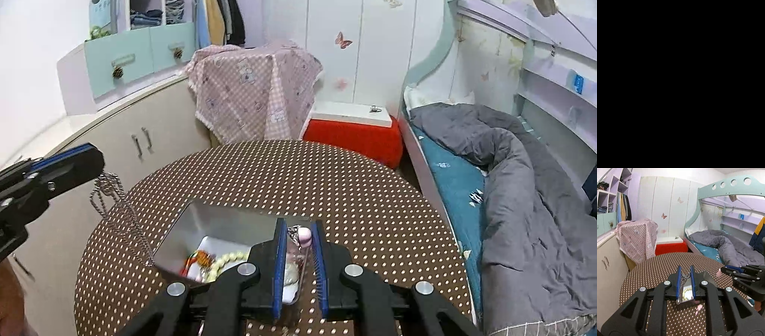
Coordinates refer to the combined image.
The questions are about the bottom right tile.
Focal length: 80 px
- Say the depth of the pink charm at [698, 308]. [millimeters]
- Roughly 211mm.
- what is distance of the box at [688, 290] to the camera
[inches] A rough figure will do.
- Roughly 11in.
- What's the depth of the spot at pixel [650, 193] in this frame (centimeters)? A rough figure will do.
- Roughly 124cm.
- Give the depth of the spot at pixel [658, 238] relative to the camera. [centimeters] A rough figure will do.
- Roughly 167cm.
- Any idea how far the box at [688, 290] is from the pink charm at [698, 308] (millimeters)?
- Roughly 86mm.
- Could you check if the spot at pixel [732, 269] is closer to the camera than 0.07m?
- No.
